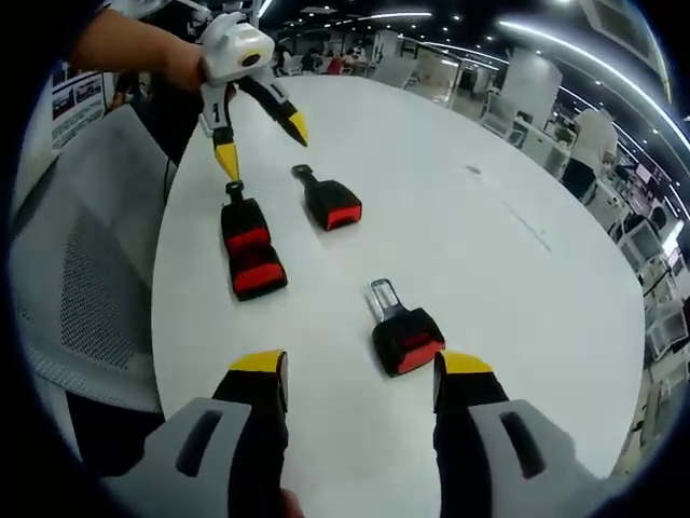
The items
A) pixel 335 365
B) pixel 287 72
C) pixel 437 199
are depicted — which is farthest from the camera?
pixel 287 72

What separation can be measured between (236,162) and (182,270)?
5.49 inches

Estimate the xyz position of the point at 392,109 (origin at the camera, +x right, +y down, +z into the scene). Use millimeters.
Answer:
(145, -518, 661)

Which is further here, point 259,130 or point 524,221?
point 259,130

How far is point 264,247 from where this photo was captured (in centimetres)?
21.0

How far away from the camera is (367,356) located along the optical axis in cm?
18.4

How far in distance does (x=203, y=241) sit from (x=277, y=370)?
0.734ft

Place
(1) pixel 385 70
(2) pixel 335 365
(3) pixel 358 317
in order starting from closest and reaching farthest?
(2) pixel 335 365 → (3) pixel 358 317 → (1) pixel 385 70

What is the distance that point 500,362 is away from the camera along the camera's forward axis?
188 millimetres

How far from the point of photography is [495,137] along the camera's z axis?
71.4 centimetres

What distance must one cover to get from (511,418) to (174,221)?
380mm

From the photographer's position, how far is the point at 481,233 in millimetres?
329

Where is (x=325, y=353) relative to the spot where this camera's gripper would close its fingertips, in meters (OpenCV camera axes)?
(-0.026, 0.017, 0.056)

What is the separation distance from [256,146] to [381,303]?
1.377 ft

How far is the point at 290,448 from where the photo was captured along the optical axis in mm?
124

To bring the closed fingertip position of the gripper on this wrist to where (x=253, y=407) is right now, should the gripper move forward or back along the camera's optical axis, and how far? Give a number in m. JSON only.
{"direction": "back", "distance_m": 0.063}

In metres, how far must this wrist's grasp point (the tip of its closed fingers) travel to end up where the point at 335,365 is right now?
0.058

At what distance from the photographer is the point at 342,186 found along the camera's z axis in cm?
28.8

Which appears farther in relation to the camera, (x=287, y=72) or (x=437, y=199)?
(x=287, y=72)

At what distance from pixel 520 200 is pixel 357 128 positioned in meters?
0.440

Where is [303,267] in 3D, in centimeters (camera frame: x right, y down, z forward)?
(-5.0, 0.8, 23.7)

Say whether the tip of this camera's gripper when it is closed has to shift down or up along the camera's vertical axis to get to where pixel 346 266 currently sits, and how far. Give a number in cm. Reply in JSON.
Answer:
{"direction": "up", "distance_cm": 5.5}

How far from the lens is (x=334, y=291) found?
0.223 meters

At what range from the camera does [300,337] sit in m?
0.187

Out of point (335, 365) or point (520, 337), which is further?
point (520, 337)

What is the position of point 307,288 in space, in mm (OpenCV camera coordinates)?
(-42, 29, 221)

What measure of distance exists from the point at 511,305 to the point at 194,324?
36.1 centimetres
